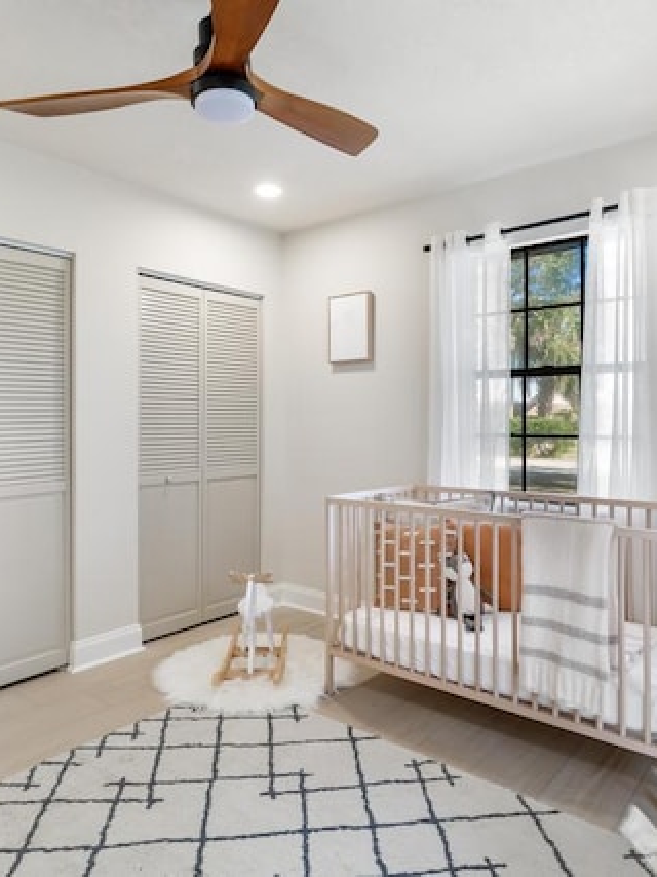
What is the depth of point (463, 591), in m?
2.531
